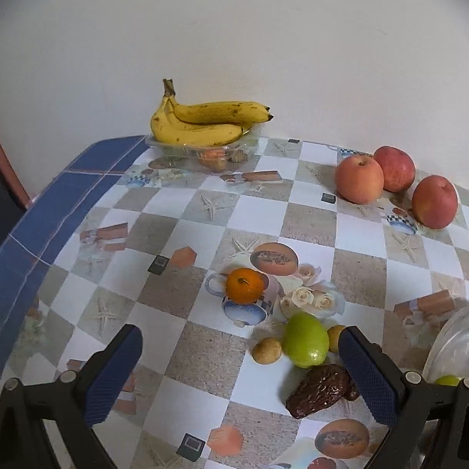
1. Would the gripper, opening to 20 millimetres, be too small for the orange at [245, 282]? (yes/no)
yes
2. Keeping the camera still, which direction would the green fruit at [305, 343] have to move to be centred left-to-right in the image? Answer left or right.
left
